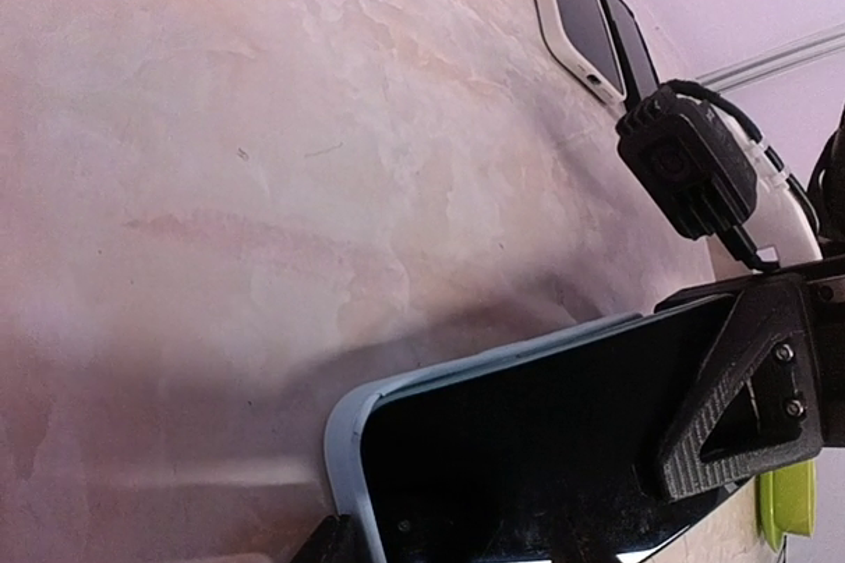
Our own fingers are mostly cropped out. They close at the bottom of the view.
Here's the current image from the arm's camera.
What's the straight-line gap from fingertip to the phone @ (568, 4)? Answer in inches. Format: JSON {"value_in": 10.7}
